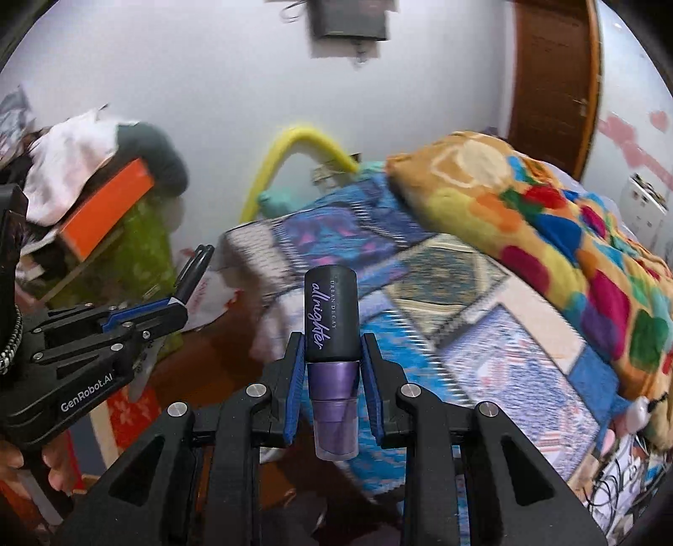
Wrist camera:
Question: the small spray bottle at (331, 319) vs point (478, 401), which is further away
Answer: point (478, 401)

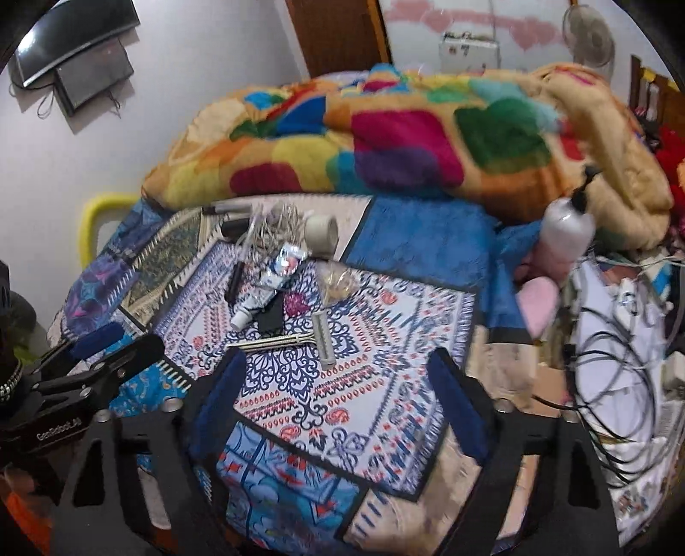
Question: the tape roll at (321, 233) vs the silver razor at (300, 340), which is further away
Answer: tape roll

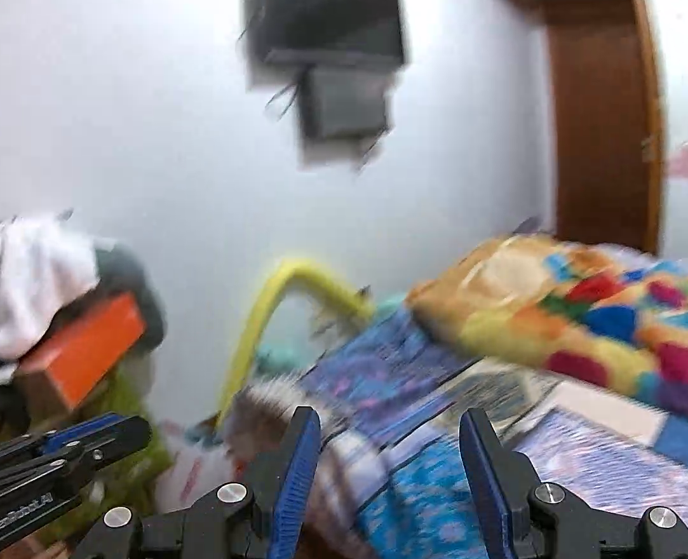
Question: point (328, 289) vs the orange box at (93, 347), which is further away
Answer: point (328, 289)

